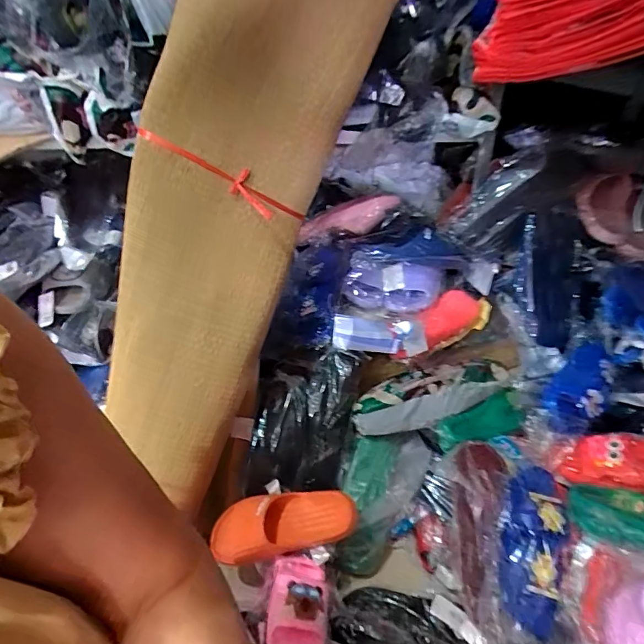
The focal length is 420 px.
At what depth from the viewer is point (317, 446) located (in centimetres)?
80.6

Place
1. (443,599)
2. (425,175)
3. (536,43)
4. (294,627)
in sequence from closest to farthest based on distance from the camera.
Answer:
(536,43) < (294,627) < (443,599) < (425,175)

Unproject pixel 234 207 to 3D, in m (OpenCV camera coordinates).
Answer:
(-0.136, -0.177, 0.645)

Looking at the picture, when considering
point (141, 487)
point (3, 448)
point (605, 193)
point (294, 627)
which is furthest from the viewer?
point (605, 193)

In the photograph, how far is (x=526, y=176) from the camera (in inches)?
32.38

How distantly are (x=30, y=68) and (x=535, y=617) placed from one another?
1240 mm

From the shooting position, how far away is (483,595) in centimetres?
63.0

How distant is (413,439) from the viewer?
0.88 meters

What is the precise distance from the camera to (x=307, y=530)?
0.70 meters

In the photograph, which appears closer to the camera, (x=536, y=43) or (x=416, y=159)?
(x=536, y=43)

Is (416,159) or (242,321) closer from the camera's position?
(242,321)

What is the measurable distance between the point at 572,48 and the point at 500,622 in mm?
748

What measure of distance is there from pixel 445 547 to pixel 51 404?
74.2 centimetres

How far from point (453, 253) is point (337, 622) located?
697 mm

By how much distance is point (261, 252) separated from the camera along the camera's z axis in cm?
66.8

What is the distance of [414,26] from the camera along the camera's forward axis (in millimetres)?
708

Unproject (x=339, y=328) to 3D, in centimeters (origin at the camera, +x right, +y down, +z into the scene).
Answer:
(3.4, 1.3, 80.2)

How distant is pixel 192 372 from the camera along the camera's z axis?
0.65 metres

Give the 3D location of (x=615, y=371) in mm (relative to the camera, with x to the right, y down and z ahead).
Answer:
(599, 102, 848)

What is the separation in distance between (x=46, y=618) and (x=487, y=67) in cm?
65.6

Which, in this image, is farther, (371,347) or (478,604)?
(371,347)

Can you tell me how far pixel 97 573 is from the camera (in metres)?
0.24

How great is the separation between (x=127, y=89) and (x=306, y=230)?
42.4 cm
